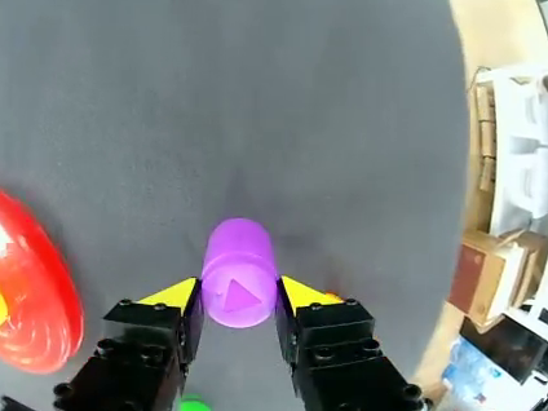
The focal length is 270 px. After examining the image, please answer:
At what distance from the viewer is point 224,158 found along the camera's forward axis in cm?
15.6

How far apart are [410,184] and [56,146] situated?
9.73 inches

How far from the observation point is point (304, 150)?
0.536ft

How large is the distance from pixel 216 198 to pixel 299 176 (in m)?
0.052

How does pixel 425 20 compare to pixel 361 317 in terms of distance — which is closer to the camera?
pixel 361 317

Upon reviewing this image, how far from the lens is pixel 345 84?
158 millimetres

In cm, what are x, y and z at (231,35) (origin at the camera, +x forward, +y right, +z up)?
(14.0, -2.3, 10.1)

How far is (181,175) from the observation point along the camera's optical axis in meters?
0.154

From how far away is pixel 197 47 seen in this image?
0.138 m

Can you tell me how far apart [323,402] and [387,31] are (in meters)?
0.211

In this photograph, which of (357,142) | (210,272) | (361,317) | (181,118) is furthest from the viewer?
(357,142)

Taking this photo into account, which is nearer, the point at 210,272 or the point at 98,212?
the point at 210,272

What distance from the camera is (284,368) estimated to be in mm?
203

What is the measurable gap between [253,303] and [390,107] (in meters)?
0.150

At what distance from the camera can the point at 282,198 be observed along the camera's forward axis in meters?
0.168

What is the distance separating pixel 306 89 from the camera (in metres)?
0.155

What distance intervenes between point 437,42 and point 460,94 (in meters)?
0.048

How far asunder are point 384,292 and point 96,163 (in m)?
0.229

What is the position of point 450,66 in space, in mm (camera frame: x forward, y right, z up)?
(169, 149, 108)

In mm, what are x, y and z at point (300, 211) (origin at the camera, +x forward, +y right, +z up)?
(172, 17, -4)

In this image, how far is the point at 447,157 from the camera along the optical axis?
184 mm

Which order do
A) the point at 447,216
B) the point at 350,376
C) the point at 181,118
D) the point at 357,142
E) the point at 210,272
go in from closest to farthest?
the point at 350,376 < the point at 210,272 < the point at 181,118 < the point at 357,142 < the point at 447,216

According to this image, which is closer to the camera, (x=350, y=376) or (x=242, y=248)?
(x=350, y=376)
